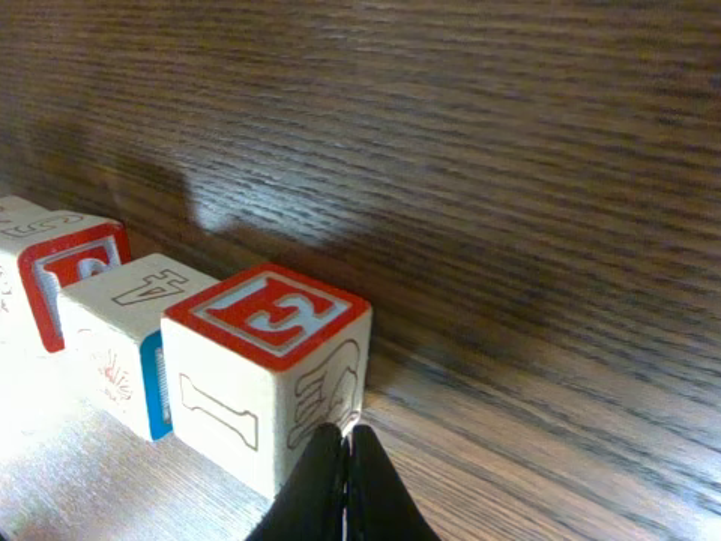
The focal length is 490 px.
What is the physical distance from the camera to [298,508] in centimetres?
6.1

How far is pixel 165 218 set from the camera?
130 mm

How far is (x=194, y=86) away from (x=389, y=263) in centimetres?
6.1

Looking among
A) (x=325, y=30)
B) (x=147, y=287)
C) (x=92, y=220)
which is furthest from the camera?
(x=92, y=220)

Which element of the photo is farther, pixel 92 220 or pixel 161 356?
pixel 92 220

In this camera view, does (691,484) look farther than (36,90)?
No

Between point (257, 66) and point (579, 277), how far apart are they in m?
0.072

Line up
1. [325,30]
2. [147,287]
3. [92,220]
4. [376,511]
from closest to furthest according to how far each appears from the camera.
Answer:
[376,511]
[325,30]
[147,287]
[92,220]

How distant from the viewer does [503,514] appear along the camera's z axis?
102 mm

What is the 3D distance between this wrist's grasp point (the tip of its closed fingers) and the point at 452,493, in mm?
31

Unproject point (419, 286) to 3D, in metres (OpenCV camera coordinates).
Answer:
(0.011, 0.003, 0.095)

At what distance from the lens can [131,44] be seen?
0.115 metres

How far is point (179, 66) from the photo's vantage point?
10.9cm

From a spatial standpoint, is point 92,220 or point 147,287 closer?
point 147,287

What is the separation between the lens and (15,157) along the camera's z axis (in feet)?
0.540

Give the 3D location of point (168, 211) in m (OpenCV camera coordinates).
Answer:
(-0.051, -0.016, 0.128)

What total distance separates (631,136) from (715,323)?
29mm

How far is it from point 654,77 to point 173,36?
95 mm

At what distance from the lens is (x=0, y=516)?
0.359m

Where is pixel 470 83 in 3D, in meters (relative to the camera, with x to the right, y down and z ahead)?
(0.017, -0.030, 0.078)

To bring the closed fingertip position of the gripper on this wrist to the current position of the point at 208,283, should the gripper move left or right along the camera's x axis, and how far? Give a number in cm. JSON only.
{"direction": "left", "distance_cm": 3.4}

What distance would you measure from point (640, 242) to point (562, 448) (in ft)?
0.134

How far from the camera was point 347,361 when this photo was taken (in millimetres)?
98

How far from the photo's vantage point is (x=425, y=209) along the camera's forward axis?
0.089 metres

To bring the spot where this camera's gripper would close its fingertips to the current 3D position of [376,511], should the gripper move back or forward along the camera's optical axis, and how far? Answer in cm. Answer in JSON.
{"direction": "back", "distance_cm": 3.3}

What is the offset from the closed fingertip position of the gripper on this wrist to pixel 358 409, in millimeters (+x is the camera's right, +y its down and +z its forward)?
(3, -4, 14)

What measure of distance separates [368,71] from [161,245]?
0.265 ft
